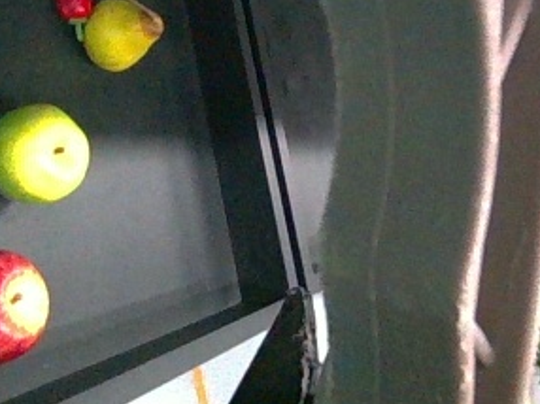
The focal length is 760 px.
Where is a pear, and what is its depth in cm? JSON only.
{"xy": [119, 31], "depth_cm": 72.8}
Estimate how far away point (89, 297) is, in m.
0.677
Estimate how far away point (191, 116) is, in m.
0.904
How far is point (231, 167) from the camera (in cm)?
91.9
